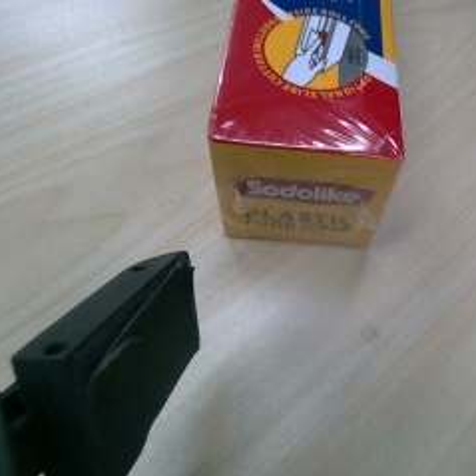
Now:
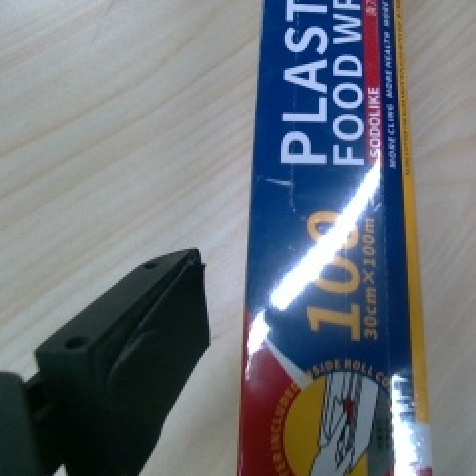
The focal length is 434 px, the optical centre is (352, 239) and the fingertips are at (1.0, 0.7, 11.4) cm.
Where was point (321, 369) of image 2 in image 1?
[301, 12]
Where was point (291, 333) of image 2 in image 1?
out of view
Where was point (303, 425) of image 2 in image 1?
[283, 41]
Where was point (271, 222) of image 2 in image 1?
out of view
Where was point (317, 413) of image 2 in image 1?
[296, 35]
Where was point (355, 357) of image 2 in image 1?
[331, 8]
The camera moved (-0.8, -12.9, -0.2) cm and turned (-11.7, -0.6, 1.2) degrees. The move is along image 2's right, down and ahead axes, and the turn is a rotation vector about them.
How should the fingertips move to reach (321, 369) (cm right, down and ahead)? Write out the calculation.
Same point in image 1: (301, 12)
Lens distortion: small
Without the rotation = (301, 12) rotated by (11.7, 0.6, -1.2) degrees = (292, -115)
Parallax in y = -115 - 369 = -484 px
Pixels from centre = -115 - 239 = -354 px
Depth = (focal length * move down - pixels from centre * move ahead) / parallax = (434 * (-12.9) - (-354) * (-0.2)) / (-484) = (-5598.6 - 70.8) / (-484) = -5669.4 / (-484) = 11.7 cm
Right of the camera = (x - centre x) * depth / focal length = (321 - 352) * 11.7 / 434 = -0.8 cm
Down from the camera = (y - centre y) * depth / focal length = (369 - 239) * 11.7 / 434 = 3.5 cm
Offset = (right, down, depth) - fingertips = (-0.8, 3.5, 11.7) - (1.0, 0.7, 11.4) = (-1.8, 2.8, 0.3) cm
If I closed now, would that point be between the fingertips? no
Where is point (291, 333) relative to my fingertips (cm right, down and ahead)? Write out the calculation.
Same point in image 1: out of view, so can't triangulate
Depth ~ 11.5 cm
Right of the camera = (x - centre x) * depth / focal length = (291 - 352) * 11.5 / 434 = -1.6 cm
Down from the camera = (y - centre y) * depth / focal length = (333 - 239) * 11.5 / 434 = 2.5 cm
Offset = (right, down, depth) - fingertips = (-1.6, 2.5, 11.5) - (1.0, 0.7, 11.4) = (-2.6, 1.8, 0.1) cm
If I closed now, would that point be between the fingertips? maybe
